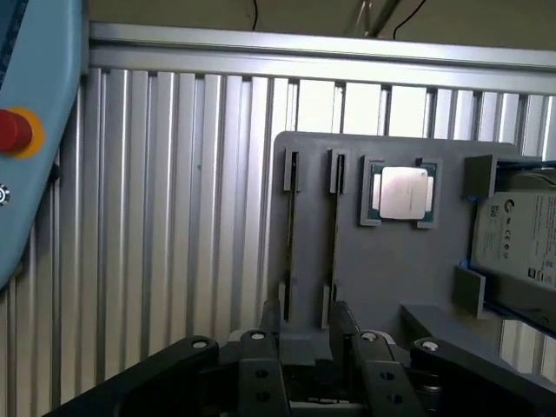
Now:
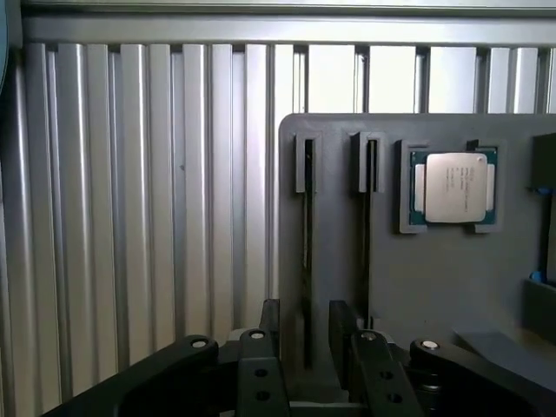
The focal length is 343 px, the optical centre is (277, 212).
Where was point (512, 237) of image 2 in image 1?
[447, 233]
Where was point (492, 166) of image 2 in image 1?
[431, 178]
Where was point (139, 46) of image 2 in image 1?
[171, 74]
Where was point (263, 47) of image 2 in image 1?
[265, 79]
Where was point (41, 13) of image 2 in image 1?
[100, 45]
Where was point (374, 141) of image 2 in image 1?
[342, 155]
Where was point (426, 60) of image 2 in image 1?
[389, 94]
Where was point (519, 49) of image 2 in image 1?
[459, 91]
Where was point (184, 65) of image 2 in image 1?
[205, 90]
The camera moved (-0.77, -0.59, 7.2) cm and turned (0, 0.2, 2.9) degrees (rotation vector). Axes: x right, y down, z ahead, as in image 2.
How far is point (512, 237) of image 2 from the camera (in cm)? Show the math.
Match in image 1: (447, 233)
Lens distortion: small
With the camera's turn undone = (447, 233) rotated by (0, -0.2, -2.9) degrees = (446, 224)
Disparity in x = 446 - 512 = -66 px
Pixels from centre = 446 - 277 = 169 px
Depth = (focal length · move right - pixels from centre · move ahead) / disparity = (343 · (-0.77) - 169 · 7.2) / (-66) = (-264.11 - 1216.8) / (-66) = -1480.91 / (-66) = 22.4 cm
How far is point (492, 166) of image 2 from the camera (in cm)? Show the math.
Match in image 1: (431, 178)
Lens distortion: small
With the camera's turn undone = (431, 178) rotated by (0, -0.2, -2.9) degrees = (428, 170)
Disparity in x = 428 - 492 = -64 px
Pixels from centre = 428 - 277 = 151 px
Depth = (focal length · move right - pixels from centre · move ahead) / disparity = (343 · (-0.77) - 151 · 7.2) / (-64) = (-264.11 - 1087.2) / (-64) = -1351.31 / (-64) = 21.1 cm
